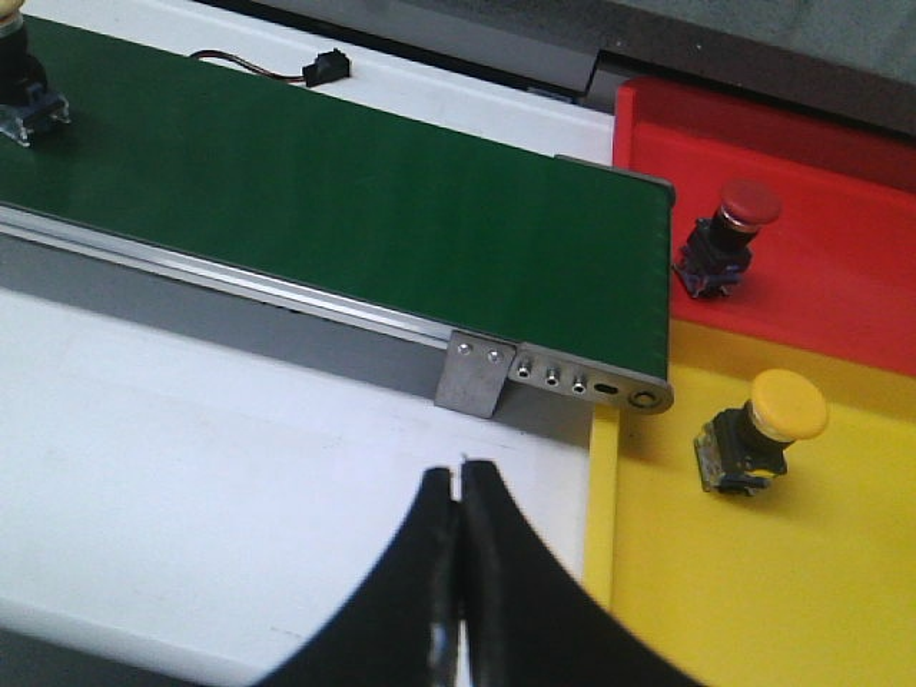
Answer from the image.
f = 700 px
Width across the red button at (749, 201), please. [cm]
roughly 3.5 cm
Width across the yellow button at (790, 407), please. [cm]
roughly 3.5 cm
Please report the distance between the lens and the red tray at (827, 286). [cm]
The red tray at (827, 286) sits about 50.0 cm away.
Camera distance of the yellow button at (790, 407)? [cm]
That's 33.7 cm.
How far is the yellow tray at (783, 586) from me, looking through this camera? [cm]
Around 36.0 cm.
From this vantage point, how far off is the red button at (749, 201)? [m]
Around 0.424 m.
